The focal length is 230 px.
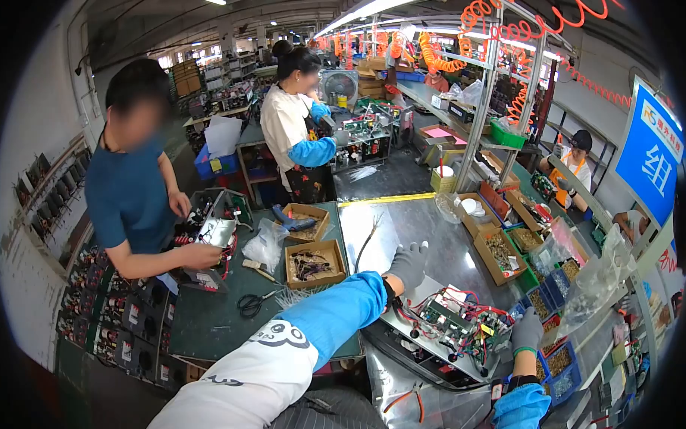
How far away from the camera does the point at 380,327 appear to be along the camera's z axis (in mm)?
687

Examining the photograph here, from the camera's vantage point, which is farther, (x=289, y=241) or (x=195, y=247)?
(x=289, y=241)

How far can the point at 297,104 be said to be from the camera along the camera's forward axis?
102.7 centimetres

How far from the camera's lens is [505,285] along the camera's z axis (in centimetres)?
79.6

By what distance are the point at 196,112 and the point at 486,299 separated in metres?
3.307

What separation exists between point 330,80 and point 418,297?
2177 mm

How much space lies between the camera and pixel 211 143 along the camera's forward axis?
192.6 centimetres

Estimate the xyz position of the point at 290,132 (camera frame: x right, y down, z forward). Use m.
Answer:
(-0.231, -0.365, 0.953)

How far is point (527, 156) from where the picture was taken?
6.052 ft

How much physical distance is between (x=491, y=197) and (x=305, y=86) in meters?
1.114

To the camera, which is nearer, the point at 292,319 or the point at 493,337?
the point at 292,319

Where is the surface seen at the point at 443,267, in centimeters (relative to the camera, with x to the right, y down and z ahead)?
(42.2, 22.3, 87.9)

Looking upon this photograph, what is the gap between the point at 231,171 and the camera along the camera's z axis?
1.818m

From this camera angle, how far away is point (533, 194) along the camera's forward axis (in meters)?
1.198

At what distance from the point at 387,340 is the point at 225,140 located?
2200mm

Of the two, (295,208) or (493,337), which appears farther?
(295,208)

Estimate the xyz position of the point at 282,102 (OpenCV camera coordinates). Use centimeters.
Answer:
(-27.8, -52.0, 94.4)

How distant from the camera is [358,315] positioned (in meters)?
0.343

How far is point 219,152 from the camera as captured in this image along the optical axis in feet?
6.581

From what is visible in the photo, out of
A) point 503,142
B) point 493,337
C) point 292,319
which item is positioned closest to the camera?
point 292,319

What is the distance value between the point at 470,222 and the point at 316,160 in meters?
0.816

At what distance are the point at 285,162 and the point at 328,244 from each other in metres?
0.517

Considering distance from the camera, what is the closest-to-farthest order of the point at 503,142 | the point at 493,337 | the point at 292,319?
the point at 292,319, the point at 493,337, the point at 503,142
